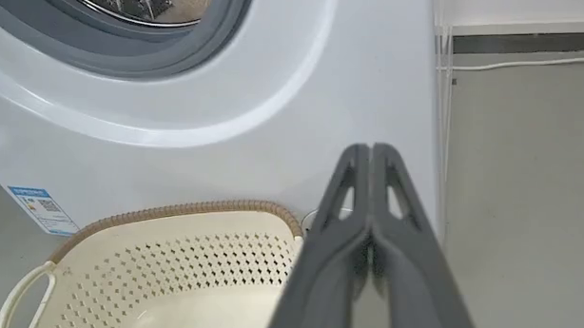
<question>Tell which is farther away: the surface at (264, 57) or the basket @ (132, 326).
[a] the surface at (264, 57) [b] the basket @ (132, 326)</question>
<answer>b</answer>
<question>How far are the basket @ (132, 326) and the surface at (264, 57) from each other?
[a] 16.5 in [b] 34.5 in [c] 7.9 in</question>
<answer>a</answer>
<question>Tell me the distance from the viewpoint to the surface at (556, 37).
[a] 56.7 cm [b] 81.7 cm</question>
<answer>b</answer>
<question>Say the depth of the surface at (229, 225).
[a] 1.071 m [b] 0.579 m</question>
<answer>b</answer>
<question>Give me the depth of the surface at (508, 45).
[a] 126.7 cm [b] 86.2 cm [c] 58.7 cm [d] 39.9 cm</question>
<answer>b</answer>
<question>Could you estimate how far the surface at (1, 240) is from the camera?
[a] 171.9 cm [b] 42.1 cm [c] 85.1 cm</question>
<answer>c</answer>
